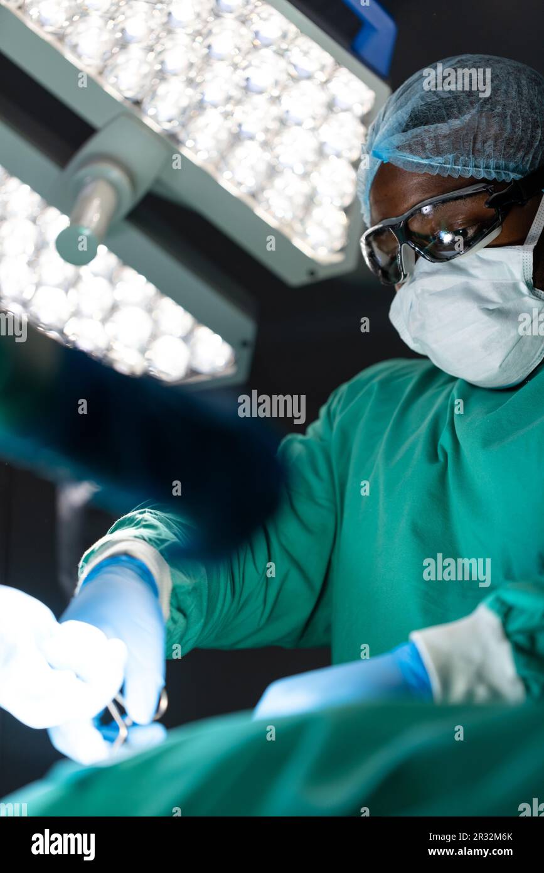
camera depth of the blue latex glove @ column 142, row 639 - 1.432 meters
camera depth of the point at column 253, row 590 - 1.643 meters
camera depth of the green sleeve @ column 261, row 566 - 1.644 meters
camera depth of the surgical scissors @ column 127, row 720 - 1.460 meters
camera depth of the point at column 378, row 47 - 1.762 meters
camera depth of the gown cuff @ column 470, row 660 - 1.266 meters
